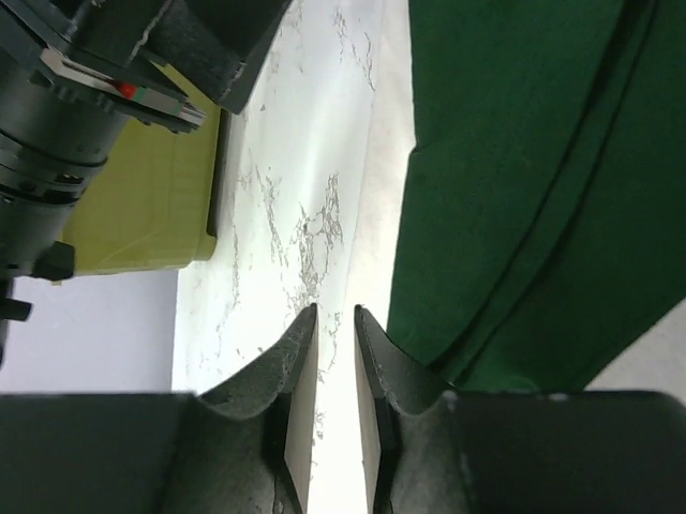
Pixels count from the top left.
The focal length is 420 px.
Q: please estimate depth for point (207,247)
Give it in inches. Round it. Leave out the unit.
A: 20
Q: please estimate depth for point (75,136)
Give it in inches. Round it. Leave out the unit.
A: 7
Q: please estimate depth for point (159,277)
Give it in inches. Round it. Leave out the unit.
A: 28
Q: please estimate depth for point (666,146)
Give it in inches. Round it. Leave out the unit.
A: 5
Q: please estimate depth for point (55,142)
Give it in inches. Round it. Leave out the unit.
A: 7
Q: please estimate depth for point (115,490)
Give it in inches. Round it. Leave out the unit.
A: 1
